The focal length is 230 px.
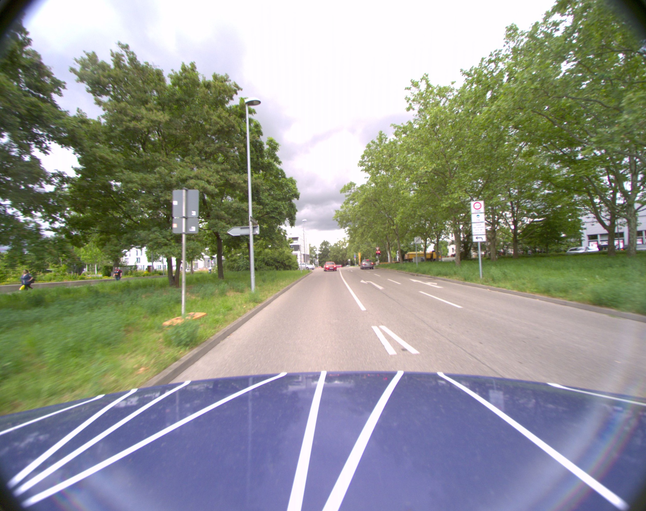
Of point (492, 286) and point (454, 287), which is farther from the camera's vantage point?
point (454, 287)

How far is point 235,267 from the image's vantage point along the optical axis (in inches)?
1342

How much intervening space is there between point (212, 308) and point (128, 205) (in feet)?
20.8

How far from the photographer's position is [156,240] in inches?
335

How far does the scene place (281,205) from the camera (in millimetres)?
15172

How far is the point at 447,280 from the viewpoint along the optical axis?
13.0m

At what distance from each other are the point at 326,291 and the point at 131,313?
23.5ft

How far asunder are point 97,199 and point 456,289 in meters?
15.4

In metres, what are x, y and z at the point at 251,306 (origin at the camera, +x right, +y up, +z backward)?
(-2.33, -1.52, -7.25)

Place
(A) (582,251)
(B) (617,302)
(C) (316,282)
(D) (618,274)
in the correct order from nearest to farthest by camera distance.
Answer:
(B) (617,302), (D) (618,274), (C) (316,282), (A) (582,251)

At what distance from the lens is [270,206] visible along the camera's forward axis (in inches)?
586

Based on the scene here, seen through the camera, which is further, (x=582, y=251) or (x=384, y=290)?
(x=582, y=251)

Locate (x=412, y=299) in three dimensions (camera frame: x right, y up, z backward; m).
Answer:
(3.25, -1.53, -8.36)

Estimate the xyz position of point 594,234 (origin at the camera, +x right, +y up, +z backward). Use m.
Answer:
(46.77, 4.10, -39.27)

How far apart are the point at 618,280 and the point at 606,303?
445 cm

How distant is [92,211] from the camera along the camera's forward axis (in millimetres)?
9446

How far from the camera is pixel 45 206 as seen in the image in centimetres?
733

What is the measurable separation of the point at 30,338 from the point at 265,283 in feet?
32.7

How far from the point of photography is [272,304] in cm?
831

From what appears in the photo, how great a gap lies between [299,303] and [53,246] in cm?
775

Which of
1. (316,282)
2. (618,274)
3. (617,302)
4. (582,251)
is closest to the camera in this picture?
(617,302)

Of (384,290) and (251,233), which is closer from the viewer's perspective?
(251,233)

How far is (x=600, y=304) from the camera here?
214 inches
